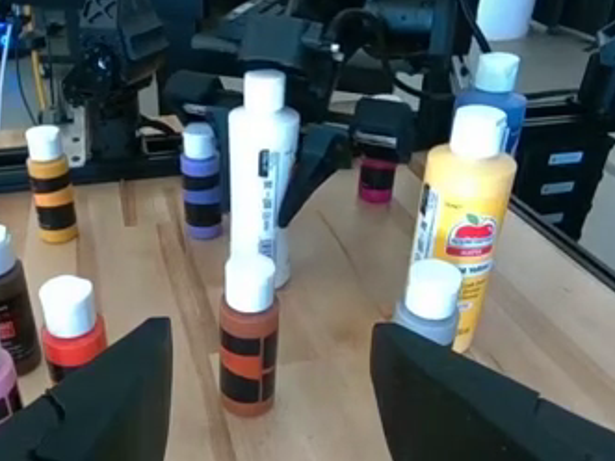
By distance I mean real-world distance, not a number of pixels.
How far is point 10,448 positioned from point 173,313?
15.20 inches

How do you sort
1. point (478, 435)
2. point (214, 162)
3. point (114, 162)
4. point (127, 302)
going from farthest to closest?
point (114, 162) > point (214, 162) > point (127, 302) > point (478, 435)

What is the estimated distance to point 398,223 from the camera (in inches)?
22.49

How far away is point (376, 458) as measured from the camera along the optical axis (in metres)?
0.341

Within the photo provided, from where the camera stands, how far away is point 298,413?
0.363 m

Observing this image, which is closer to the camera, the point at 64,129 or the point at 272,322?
the point at 272,322

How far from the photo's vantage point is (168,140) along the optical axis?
2.155ft

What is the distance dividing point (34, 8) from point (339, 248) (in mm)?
795

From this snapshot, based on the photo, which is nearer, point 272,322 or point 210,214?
point 272,322

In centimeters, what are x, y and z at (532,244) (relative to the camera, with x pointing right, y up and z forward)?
(19.0, -1.2, 55.1)

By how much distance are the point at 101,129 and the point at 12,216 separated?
124 mm

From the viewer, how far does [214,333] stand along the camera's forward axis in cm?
41.9

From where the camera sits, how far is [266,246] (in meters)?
0.439

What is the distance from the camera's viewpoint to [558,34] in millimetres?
4244

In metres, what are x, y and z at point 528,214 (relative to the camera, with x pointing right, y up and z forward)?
(0.203, 0.014, 0.597)

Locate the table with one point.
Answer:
(344, 430)

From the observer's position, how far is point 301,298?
0.462 metres

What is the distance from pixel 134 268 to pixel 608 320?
358 millimetres
